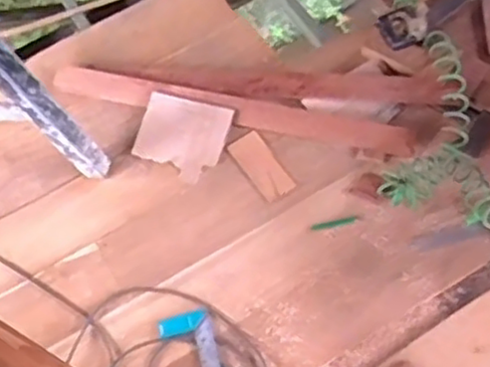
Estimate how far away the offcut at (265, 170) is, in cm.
170.5
